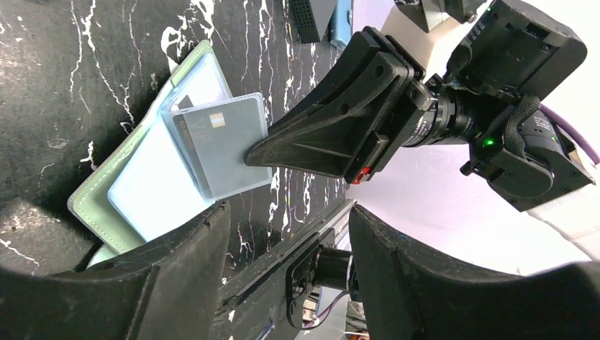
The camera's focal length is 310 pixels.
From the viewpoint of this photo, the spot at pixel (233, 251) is 0.30 m away.
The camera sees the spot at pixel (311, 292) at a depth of 0.49 m.
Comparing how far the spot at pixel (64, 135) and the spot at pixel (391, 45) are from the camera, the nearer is the spot at pixel (64, 135).
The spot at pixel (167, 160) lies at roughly 0.20 m from the camera.
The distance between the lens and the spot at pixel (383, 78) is 0.19 m.
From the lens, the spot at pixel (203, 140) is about 0.21 m away.
